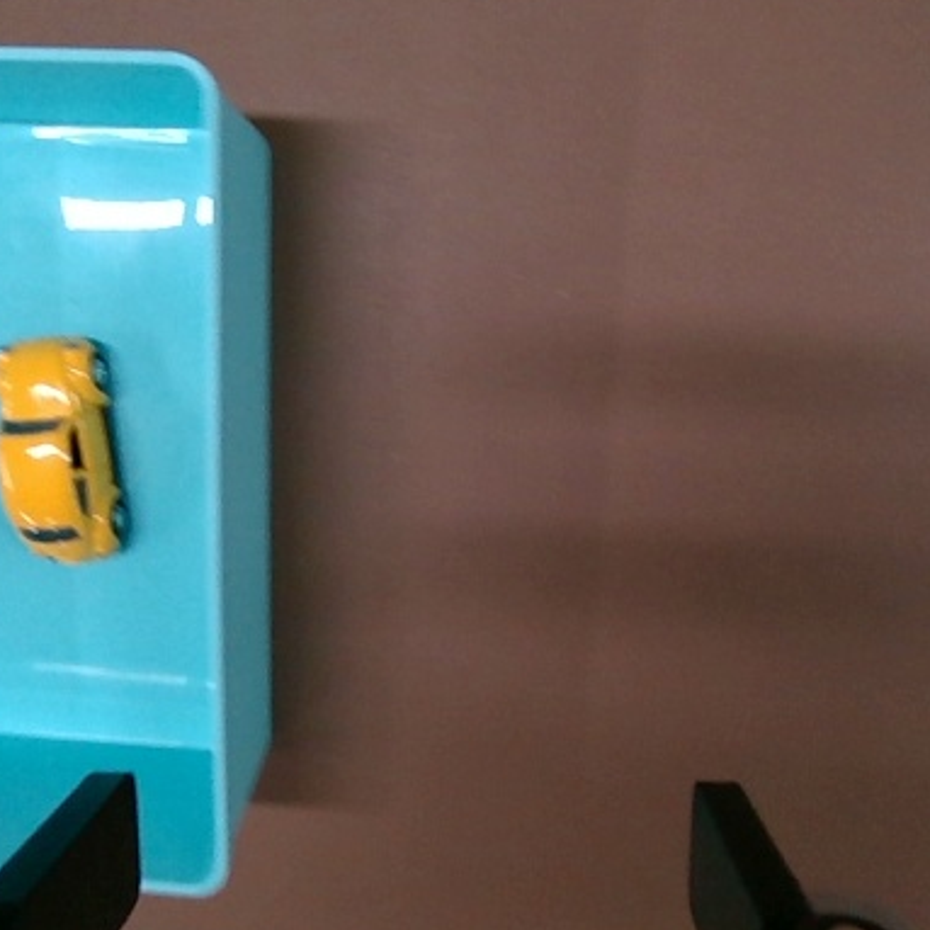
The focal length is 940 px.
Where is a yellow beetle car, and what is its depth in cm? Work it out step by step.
Location: (61, 494)
Endpoints: (42, 337), (70, 561)
Size in the image = √((70 - 42)² + (561 - 337)²) = 226 px
True size ≈ 10.2 cm
Depth = focal length · true size / size in the image = 940 · 10.2 / 226 = 42.4 cm
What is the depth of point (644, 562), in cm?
44.2
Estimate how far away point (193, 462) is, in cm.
44.8
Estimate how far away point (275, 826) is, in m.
0.484
